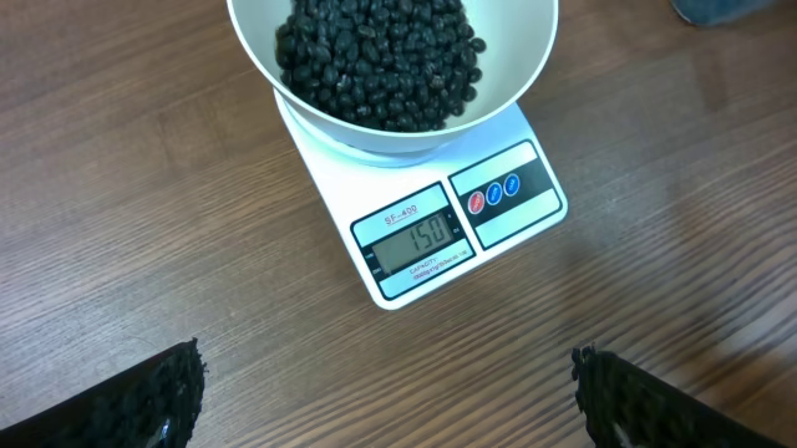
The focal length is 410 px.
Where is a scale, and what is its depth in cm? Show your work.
Pixel: (436, 207)
Opposite edges: (327, 205), (520, 108)
Apparent span = √((520 - 327)² + (205 - 108)²) = 216 px
Actual span ≈ 15.1 cm
Depth = focal length × actual span / apparent span = 410 × 15.1 / 216 = 28.7 cm
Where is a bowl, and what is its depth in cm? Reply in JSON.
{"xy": [513, 24], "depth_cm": 24.2}
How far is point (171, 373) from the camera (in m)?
0.082
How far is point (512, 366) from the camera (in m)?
0.275
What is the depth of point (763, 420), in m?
0.289
